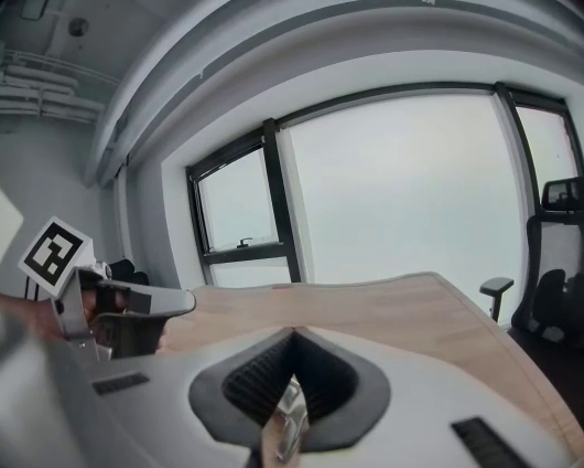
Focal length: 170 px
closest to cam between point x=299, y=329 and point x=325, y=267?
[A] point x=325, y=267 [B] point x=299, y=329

[B] point x=299, y=329

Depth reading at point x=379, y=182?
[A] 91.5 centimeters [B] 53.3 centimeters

[A] 91.5 centimeters

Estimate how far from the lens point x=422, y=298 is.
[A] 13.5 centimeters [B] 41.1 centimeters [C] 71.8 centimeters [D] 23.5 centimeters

[B] 41.1 centimeters

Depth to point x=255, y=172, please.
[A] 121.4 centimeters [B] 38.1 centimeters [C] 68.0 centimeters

[A] 121.4 centimeters

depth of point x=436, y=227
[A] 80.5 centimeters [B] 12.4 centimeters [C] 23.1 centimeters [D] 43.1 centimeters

[A] 80.5 centimeters

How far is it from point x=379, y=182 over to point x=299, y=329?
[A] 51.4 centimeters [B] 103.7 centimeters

[B] 103.7 centimeters

